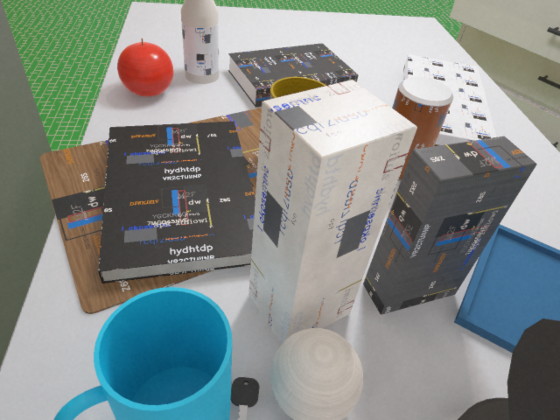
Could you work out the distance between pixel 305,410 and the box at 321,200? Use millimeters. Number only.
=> 154
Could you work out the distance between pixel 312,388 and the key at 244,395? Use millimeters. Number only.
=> 78
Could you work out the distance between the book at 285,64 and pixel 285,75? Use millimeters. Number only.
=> 41
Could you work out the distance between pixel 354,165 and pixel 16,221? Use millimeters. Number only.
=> 973
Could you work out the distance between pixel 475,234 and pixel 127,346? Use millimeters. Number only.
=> 299
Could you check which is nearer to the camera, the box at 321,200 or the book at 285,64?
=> box
